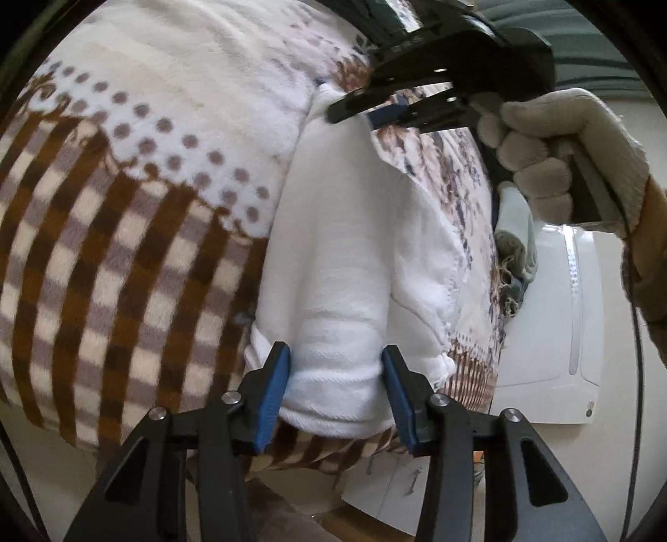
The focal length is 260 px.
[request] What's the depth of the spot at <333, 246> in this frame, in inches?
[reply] 5.1 inches
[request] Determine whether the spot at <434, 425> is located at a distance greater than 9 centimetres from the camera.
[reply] No
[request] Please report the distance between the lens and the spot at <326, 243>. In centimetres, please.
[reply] 13.1 centimetres
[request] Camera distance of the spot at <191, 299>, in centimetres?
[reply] 11.7 centimetres
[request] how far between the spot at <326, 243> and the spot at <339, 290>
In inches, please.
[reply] 1.0 inches
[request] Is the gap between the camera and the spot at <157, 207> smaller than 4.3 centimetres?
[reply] No
